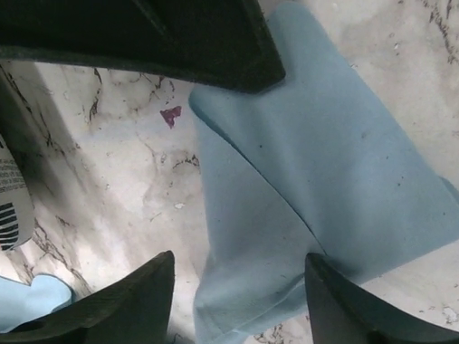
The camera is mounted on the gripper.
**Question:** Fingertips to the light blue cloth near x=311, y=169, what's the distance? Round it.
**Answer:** 2 in.

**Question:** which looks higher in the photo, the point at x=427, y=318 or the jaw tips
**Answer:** The jaw tips.

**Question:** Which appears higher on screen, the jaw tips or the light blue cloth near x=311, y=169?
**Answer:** The light blue cloth near x=311, y=169.

